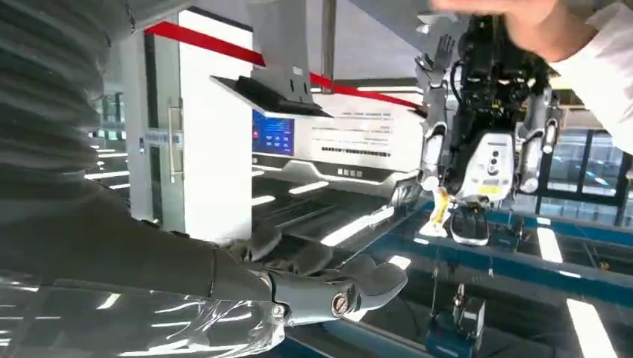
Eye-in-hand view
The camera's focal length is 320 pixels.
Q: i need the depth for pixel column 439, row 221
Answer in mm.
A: 1919 mm
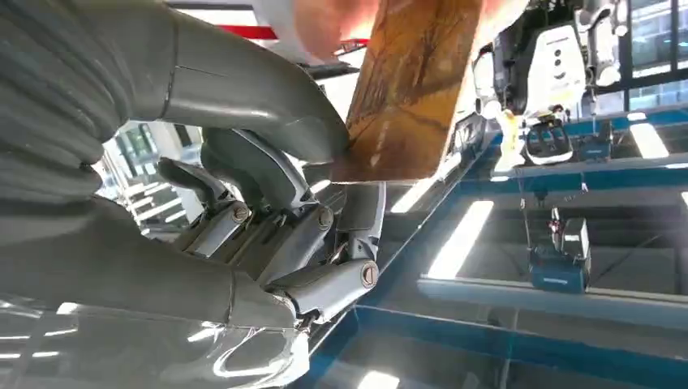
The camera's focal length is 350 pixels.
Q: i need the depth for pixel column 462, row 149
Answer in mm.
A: 5297 mm
